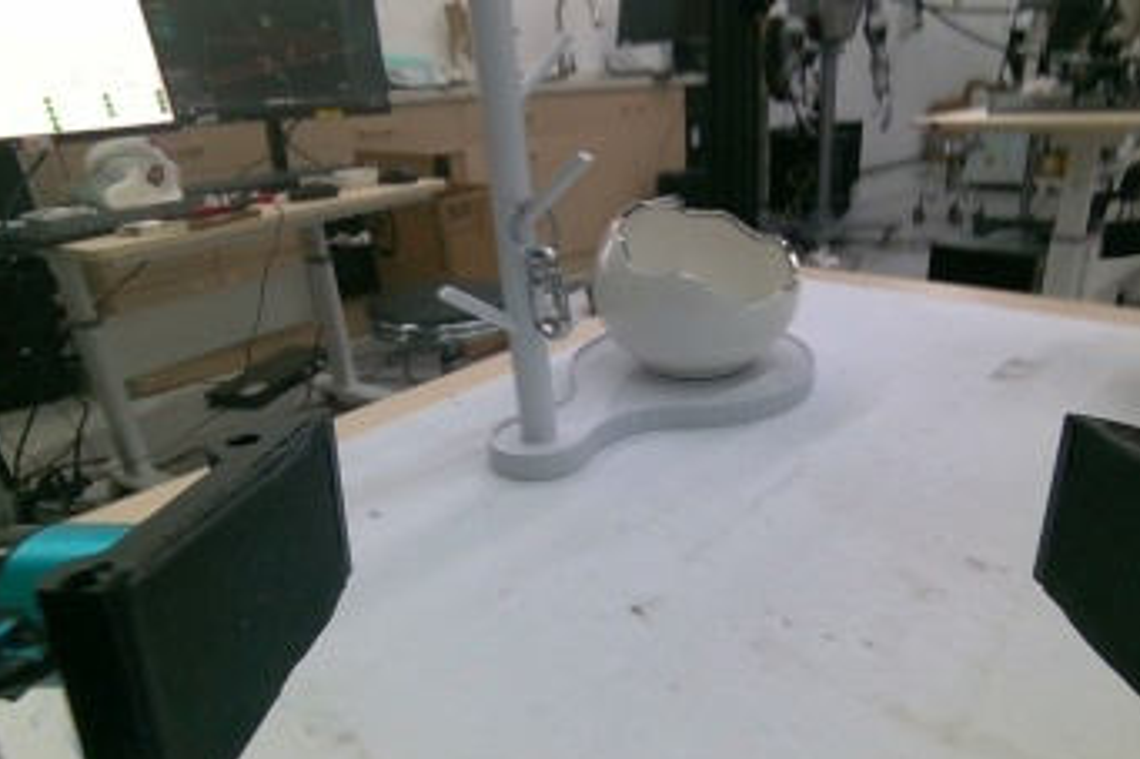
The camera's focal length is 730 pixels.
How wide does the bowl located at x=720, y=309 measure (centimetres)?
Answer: 12.5
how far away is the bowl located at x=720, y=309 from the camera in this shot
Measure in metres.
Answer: 0.423
